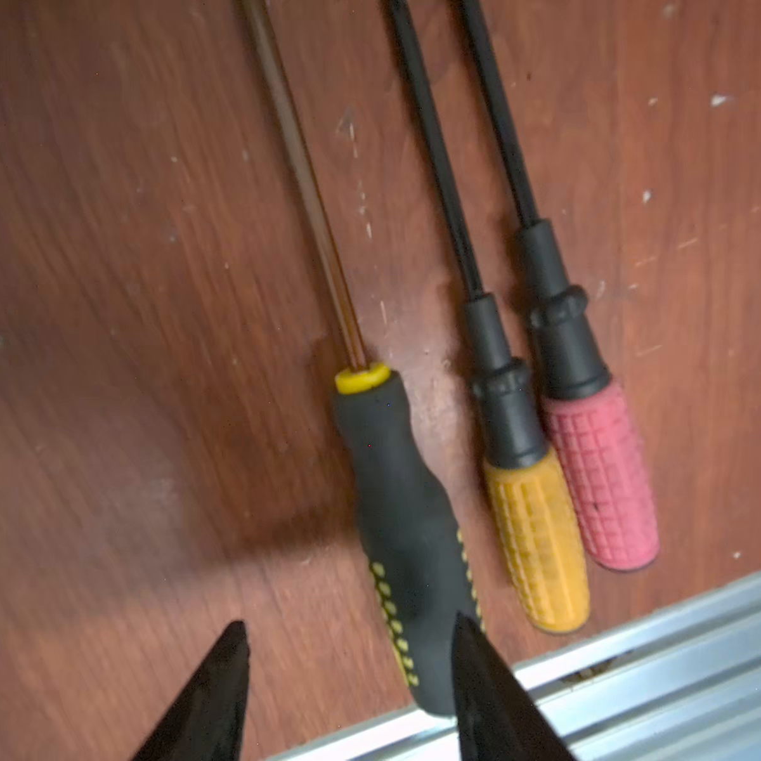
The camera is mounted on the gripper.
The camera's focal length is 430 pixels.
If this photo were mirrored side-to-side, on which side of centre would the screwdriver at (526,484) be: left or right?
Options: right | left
left
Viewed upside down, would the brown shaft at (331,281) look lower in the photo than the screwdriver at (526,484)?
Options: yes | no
yes
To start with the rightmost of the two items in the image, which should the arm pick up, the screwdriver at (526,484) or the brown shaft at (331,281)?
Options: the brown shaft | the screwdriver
the screwdriver
